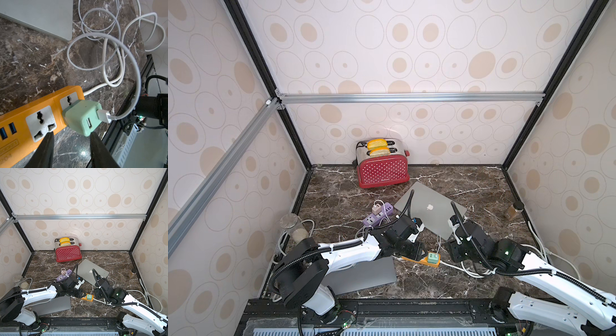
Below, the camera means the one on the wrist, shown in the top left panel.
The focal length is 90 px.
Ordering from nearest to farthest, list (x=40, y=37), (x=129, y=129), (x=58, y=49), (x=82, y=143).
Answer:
(x=40, y=37)
(x=58, y=49)
(x=82, y=143)
(x=129, y=129)

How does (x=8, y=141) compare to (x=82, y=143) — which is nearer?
(x=8, y=141)

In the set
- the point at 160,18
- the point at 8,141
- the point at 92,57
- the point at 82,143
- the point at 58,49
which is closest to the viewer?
the point at 8,141

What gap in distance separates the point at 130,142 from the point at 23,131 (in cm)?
34.0

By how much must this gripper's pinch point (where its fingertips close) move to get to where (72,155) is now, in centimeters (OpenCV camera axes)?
(-1.1, 8.2, 9.0)

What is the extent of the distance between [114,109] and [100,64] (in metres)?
0.13

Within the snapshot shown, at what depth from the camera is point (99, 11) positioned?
0.27 meters

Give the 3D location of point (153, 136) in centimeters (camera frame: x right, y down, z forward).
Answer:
(32.1, 22.8, 49.1)

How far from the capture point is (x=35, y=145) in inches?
4.45

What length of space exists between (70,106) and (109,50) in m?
0.21

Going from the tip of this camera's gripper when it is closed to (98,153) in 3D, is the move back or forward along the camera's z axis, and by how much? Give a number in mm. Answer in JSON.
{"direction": "back", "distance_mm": 24}

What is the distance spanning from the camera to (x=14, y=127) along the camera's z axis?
0.326 ft

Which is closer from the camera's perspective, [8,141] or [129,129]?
[8,141]

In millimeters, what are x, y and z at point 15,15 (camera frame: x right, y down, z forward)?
(-94, -88, 116)

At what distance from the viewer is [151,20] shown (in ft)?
1.55

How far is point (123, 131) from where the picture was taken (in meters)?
0.31

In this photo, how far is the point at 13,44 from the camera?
0.12 metres

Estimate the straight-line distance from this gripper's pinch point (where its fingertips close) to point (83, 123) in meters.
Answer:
0.02

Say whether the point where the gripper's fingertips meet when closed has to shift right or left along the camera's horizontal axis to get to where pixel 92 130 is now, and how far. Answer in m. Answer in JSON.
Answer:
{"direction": "right", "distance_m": 0.023}

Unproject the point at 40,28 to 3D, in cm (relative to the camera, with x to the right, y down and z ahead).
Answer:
(-6.9, -8.1, 13.9)

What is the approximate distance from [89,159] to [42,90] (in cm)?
18.3

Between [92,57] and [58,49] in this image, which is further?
[92,57]

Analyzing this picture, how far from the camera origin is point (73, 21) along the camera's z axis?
0.662ft

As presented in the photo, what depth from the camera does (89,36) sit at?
0.23m

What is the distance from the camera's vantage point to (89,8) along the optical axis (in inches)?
9.44

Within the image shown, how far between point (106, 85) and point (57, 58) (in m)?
0.16

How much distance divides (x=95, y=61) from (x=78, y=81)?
7.4 cm
